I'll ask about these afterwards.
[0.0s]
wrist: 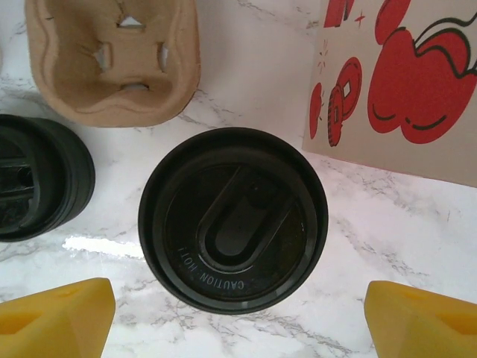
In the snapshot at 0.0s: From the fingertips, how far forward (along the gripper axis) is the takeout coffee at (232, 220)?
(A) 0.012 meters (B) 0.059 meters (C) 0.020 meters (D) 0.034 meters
D
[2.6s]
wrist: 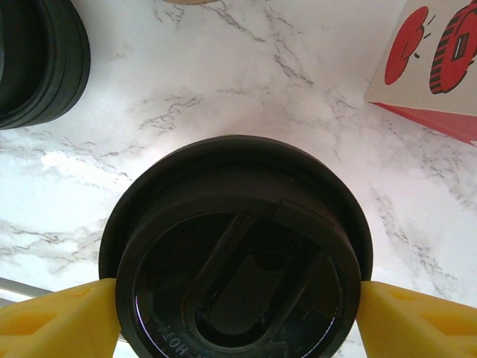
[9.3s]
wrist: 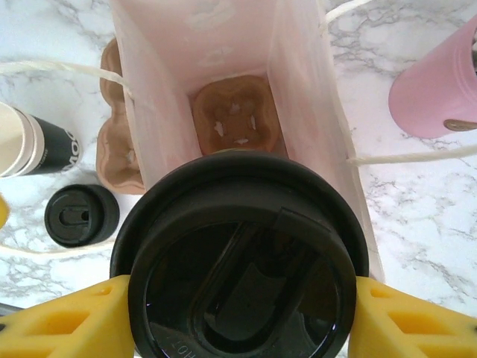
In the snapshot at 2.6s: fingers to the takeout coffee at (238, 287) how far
0.013 meters
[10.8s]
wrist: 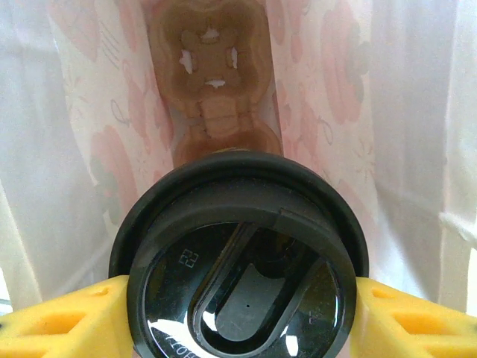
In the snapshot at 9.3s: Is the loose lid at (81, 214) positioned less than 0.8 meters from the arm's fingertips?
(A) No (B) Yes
B
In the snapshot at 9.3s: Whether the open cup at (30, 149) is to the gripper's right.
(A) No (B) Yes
A
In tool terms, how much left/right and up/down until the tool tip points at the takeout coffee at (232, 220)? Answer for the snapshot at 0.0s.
0.003 meters left; 0.006 meters up
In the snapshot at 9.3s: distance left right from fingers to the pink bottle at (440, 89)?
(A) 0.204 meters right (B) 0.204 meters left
A
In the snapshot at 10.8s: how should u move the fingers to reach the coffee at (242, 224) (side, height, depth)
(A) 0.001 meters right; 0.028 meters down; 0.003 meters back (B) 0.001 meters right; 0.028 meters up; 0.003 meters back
B
